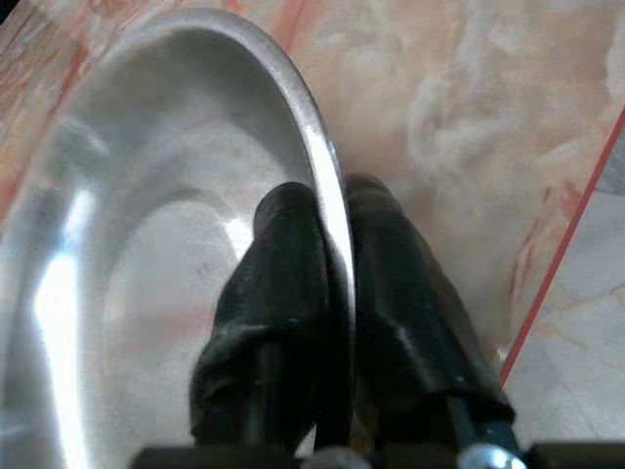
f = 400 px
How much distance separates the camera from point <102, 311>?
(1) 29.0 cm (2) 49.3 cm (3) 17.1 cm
(3)
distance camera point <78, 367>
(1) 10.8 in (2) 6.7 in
(2)
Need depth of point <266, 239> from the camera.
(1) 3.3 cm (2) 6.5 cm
(2)
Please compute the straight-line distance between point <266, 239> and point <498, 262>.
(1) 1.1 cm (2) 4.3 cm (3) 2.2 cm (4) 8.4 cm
(4)
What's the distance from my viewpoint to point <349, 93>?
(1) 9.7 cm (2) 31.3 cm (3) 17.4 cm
(3)
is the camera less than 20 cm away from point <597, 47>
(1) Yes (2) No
(1)
